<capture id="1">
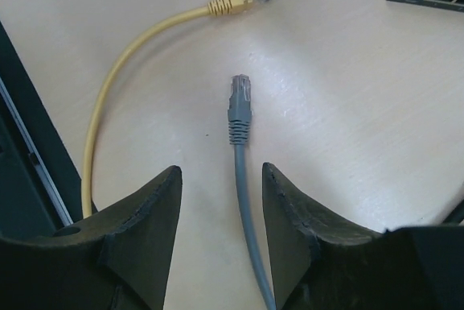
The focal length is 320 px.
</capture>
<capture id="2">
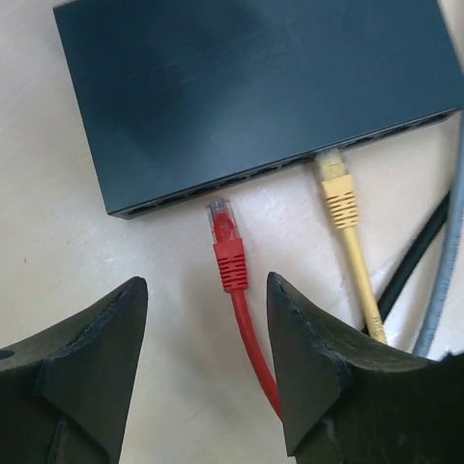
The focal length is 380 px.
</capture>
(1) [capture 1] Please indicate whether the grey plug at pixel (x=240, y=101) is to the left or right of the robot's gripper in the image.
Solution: right
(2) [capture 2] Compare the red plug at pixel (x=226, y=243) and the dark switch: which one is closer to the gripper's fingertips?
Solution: the red plug
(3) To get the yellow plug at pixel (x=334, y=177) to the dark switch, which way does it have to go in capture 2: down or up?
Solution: up
